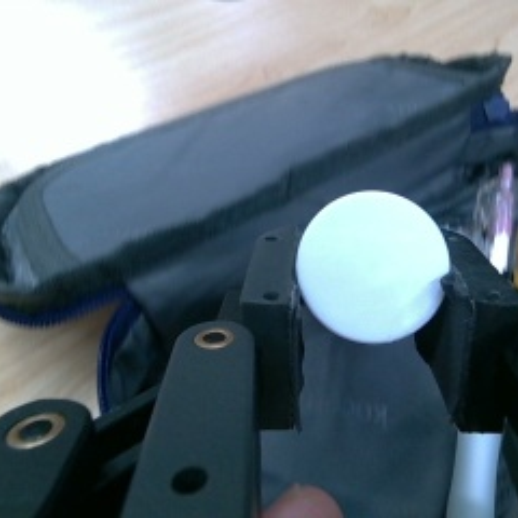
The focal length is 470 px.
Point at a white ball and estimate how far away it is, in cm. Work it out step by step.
Pixel: (372, 251)
Edges: (296, 267), (447, 267)
Size in pixels = 447 − 296 = 151 px
Real size ≈ 2.9 cm
Distance = focal length × real size ÷ size in pixels = 470 × 2.9 ÷ 151 = 9.0 cm
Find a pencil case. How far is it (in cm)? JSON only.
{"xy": [126, 227], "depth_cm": 14.5}
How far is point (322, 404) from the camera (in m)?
0.152
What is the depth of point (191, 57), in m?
0.273
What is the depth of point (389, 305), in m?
0.089
